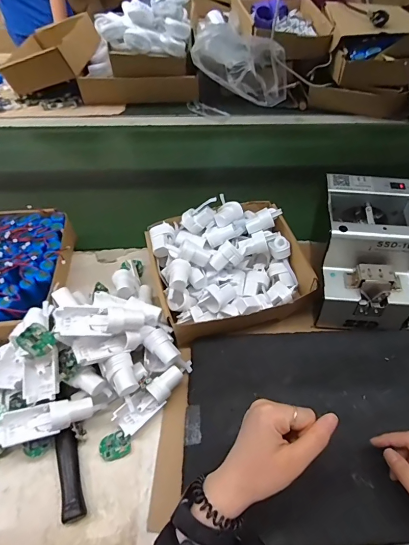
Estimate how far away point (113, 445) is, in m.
0.418
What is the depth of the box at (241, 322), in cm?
53.9
